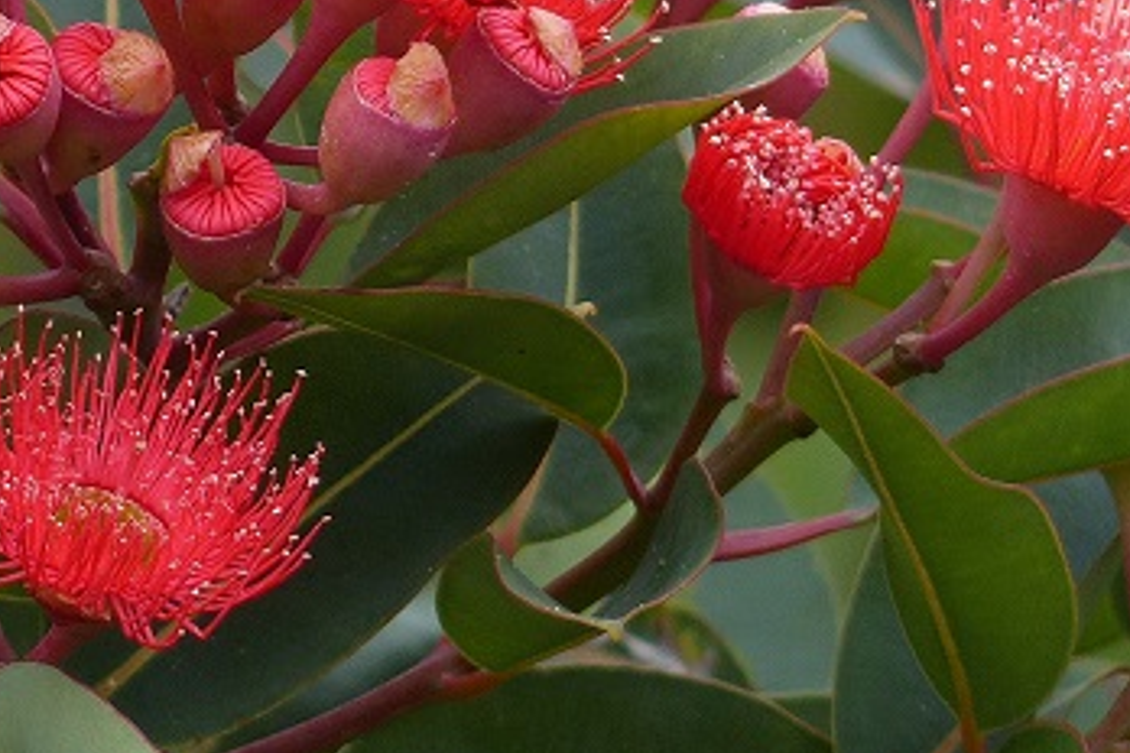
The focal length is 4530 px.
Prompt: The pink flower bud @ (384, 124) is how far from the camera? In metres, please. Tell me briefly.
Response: Somewhere near 0.479 m.

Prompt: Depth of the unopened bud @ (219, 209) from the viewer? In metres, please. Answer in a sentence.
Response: The depth is 0.478 m.

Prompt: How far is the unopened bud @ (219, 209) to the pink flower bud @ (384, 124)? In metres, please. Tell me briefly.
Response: Looks like 0.020 m.

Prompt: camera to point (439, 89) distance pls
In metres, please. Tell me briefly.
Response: 0.482 m from the camera.

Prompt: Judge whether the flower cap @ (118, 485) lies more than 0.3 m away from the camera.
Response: Yes.

